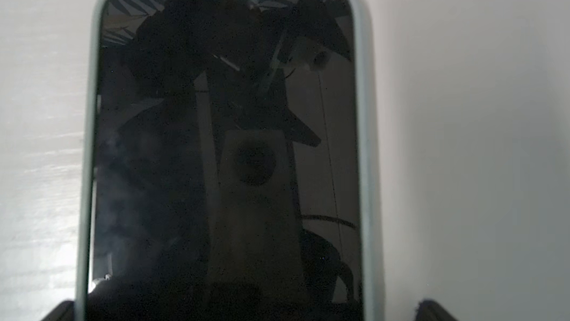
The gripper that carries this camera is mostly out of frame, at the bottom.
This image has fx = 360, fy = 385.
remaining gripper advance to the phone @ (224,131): 2 centimetres
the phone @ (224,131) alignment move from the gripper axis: left 1 centimetre / up 4 centimetres
